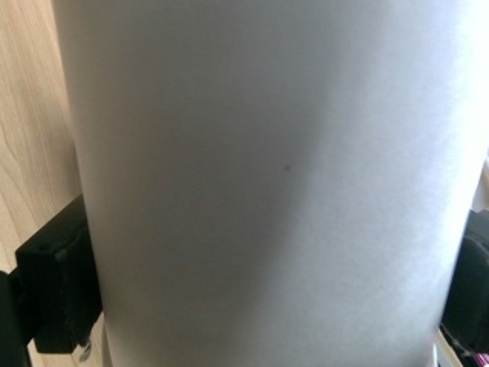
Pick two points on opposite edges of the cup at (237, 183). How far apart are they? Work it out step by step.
True size ≈ 6.8 cm
Edges: (83, 183), (476, 183)
Size in pixels = 476 − 83 = 393 px
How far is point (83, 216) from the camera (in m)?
0.075
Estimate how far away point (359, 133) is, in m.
0.045
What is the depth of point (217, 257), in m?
0.052
